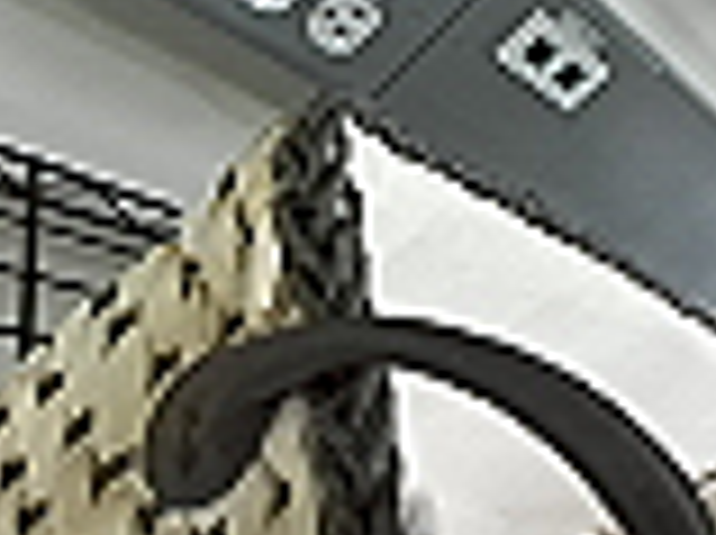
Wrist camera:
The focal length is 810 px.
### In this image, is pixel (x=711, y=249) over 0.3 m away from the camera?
yes

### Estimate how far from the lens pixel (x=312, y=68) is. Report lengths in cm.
Looks like 39.1 cm.

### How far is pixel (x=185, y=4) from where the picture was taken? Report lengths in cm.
35.7 cm.

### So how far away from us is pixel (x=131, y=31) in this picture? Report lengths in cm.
I'd say 41.2 cm.

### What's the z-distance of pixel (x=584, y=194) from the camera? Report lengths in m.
Maybe 0.502 m.

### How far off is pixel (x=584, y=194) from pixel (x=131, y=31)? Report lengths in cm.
The distance is about 27.7 cm.

